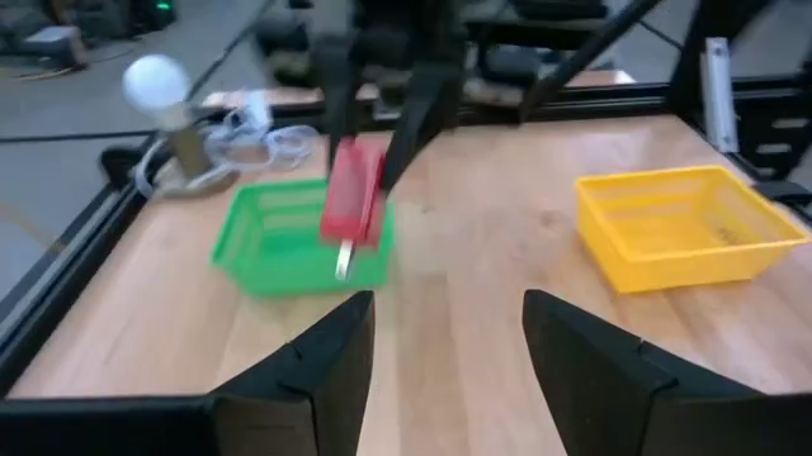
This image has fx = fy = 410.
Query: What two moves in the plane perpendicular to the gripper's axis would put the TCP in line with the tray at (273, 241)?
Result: left by 152 millimetres / down by 98 millimetres
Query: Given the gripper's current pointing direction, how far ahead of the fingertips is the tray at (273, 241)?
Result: 298 millimetres
